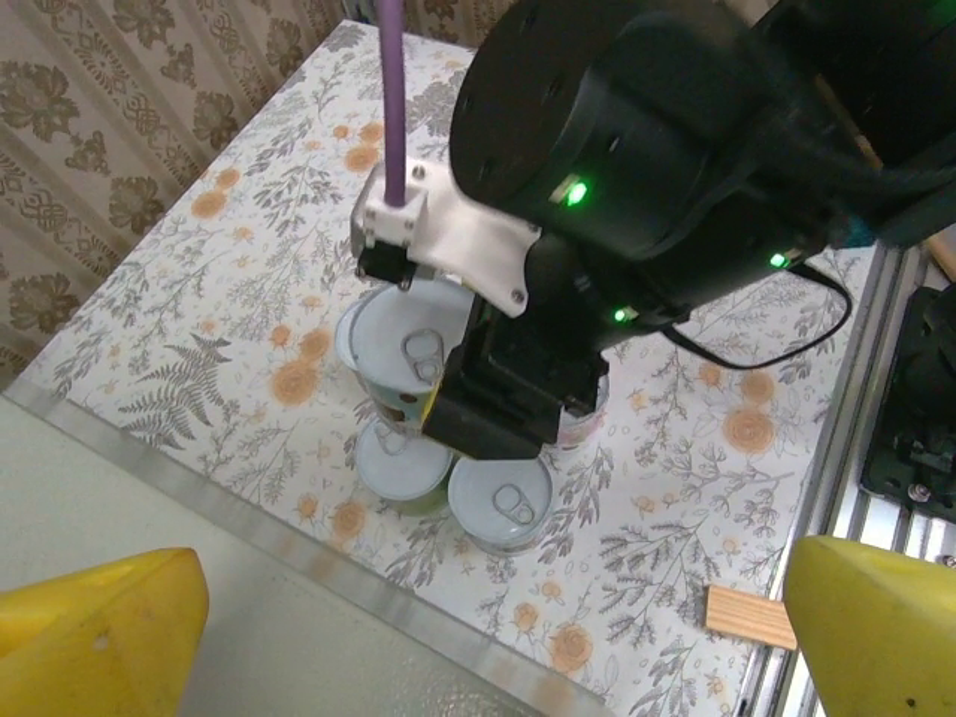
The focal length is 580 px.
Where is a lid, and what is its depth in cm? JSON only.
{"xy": [399, 466], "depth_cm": 43.2}
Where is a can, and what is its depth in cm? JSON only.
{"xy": [407, 332], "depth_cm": 32.4}
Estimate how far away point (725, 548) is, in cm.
43.7
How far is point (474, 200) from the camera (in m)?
0.160
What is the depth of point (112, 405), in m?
0.553
